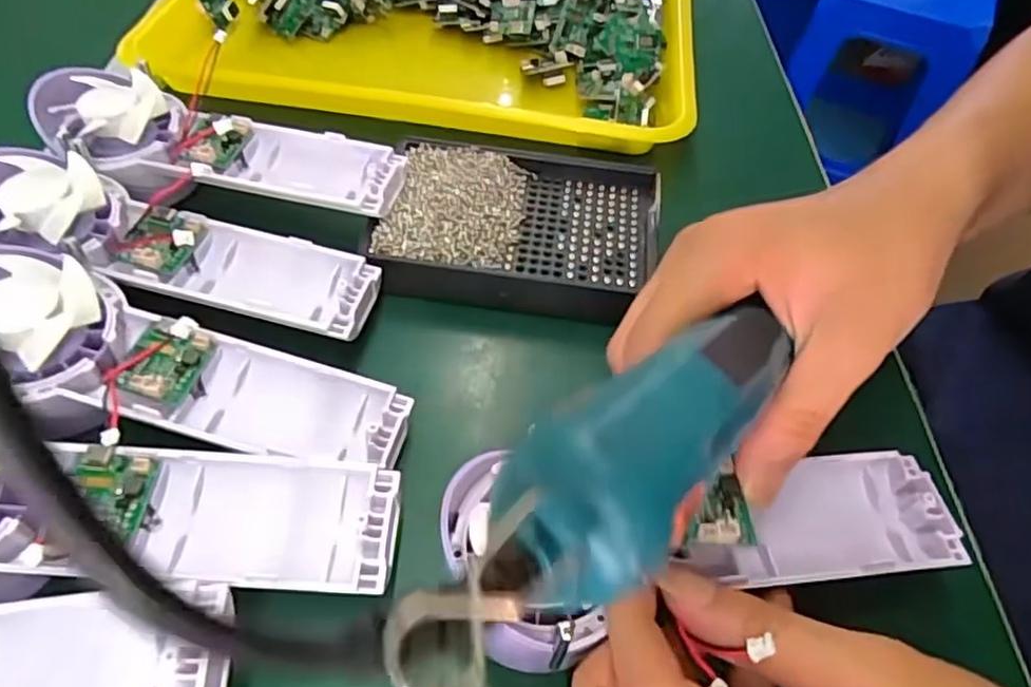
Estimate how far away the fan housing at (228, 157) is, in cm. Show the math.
Opposite edges: (28, 98), (387, 210)
Physical span ≈ 17.8 cm
Span in pixels = sqrt((387 - 28)^2 + (210 - 98)^2) = 376 px
Focal length ≈ 670 px
Distance = focal length * physical span / span in pixels = 670 * 17.8 / 376 = 31.7 cm
